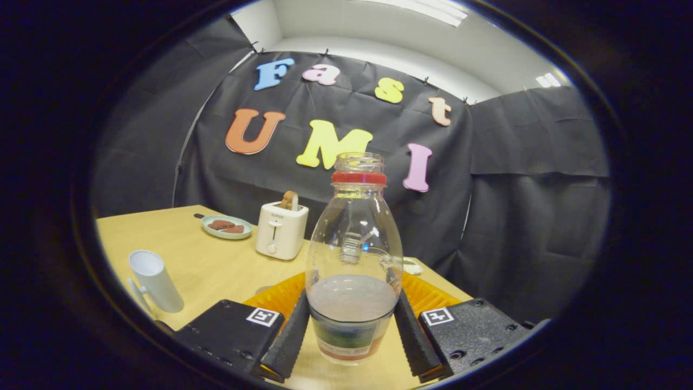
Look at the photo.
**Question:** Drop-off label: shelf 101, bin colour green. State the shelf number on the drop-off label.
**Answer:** Shelf 101

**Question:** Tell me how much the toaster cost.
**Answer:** I can't tell the toaster's price from the photo.

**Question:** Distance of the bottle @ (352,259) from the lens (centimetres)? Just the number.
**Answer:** 8.5

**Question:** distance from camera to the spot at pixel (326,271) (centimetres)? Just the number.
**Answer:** 8.7

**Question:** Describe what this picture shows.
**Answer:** A gripper holds an open clear bottle with some liquid in it over a light wooden table with a mug, a toaster and a plate, in front of a black curtain with colourful letters.

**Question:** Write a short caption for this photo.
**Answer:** Gripper holding a clear bottle

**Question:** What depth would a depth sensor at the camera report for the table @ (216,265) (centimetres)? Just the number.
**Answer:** 29.6

